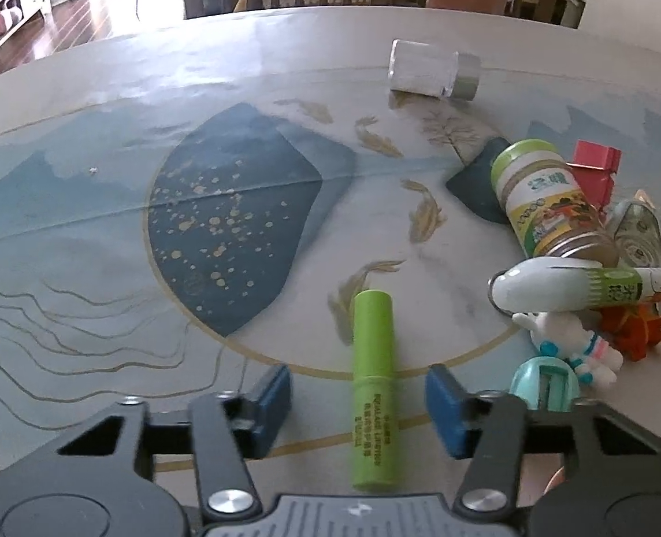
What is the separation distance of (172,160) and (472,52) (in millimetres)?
312

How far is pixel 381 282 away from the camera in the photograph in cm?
20.0

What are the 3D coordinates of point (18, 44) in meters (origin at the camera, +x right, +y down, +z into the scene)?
(-2.599, -1.815, 2.502)

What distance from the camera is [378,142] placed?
10.65 inches

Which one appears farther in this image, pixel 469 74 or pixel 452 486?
pixel 469 74

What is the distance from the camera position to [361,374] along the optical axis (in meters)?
0.156

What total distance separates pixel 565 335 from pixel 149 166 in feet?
0.818

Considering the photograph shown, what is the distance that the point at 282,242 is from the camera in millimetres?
214

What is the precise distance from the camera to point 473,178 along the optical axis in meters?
0.251

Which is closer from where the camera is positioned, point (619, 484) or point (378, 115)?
point (619, 484)

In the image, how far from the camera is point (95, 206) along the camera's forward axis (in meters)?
0.229

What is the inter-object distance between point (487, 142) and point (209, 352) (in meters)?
0.225

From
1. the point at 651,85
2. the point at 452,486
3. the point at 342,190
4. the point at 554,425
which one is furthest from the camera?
the point at 651,85

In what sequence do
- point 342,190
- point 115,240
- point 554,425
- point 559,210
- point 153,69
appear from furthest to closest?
point 153,69 > point 342,190 > point 115,240 > point 559,210 > point 554,425

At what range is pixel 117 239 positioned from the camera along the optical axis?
0.214 metres

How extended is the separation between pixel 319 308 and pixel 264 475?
0.077 meters

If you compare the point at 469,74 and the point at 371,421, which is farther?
the point at 469,74

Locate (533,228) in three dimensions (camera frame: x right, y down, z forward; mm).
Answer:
(95, -19, 187)

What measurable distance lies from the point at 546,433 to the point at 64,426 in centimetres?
17.6

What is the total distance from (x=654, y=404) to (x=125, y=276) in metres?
0.266

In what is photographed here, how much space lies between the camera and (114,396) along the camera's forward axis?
0.159m

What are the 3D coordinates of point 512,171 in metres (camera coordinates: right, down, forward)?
(0.093, -0.050, 0.205)

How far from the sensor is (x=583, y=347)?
0.526 feet
